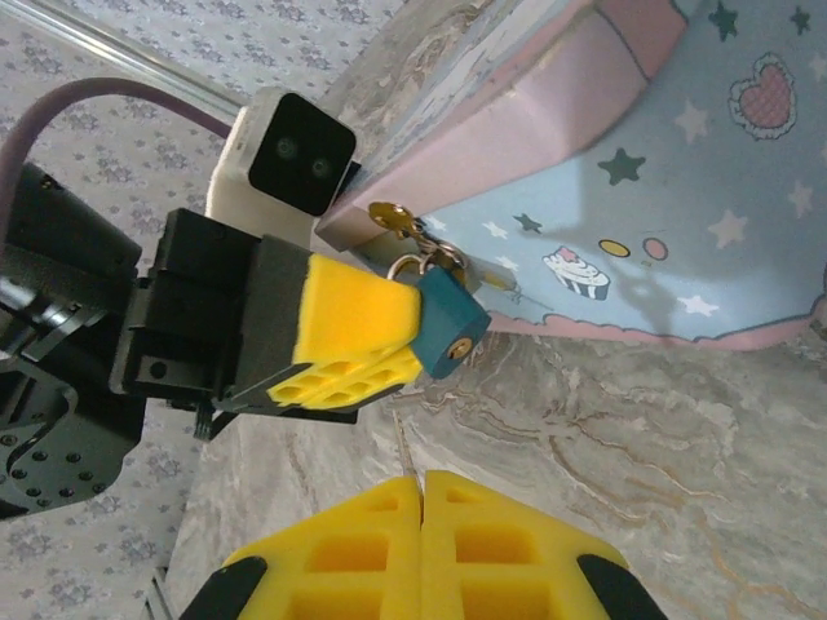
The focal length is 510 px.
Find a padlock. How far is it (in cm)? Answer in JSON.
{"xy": [452, 330], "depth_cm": 14.0}
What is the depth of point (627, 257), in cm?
10.1
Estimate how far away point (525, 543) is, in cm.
6.9
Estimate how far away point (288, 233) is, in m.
0.217
